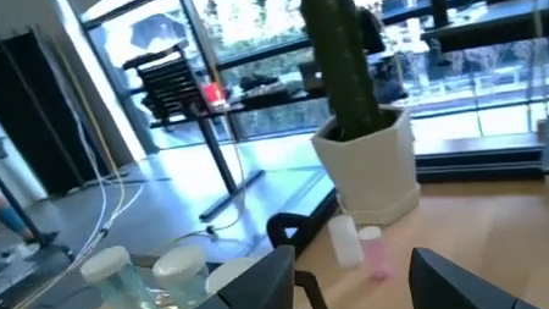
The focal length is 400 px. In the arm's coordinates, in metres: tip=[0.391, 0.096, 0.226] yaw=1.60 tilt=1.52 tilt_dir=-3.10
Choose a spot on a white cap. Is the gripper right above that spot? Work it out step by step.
White cap: at (111, 260)
Spot straight below the gripper: below the picture
Error right in the picture ≈ -0.149 m
Error up in the picture ≈ 0.111 m
Picture right, in the arm's axes = (cos(yaw), sin(yaw)) = (cos(1.60), sin(1.60)) = (-0.029, 1.000)
Picture up, in the arm's axes = (-sin(yaw), cos(yaw)) = (-1.000, -0.029)
Move = error right × picture right + error up × picture up = -0.149 × (-0.029, 1.000) + 0.111 × (-1.000, -0.029) = (-0.107, -0.152) m
Goal = tip + move = (0.391, 0.096) + (-0.107, -0.152) = (0.284, -0.056) m
Distance to move = √((-0.107)² + (-0.152)²) = 0.186 m
Lined up (within 0.02 m)? 0.186 ≥ 0.02, so no
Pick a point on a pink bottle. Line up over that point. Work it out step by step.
Pink bottle: at (371, 238)
Spot straight below the gripper: below the picture
Error right in the picture ≈ 0.008 m
Error up in the picture ≈ 0.301 m
Picture right, in the arm's axes = (cos(yaw), sin(yaw)) = (cos(1.60), sin(1.60)) = (-0.029, 1.000)
Picture up, in the arm's axes = (-sin(yaw), cos(yaw)) = (-1.000, -0.029)
Move = error right × picture right + error up × picture up = 0.008 × (-0.029, 1.000) + 0.301 × (-1.000, -0.029) = (-0.301, -0.001) m
Goal = tip + move = (0.391, 0.096) + (-0.301, -0.001) = (0.090, 0.095) m
Distance to move = √((-0.301)² + (-0.001)²) = 0.301 m
Lined up to begin with (within 0.02 m)? 0.301 ≥ 0.02, so no
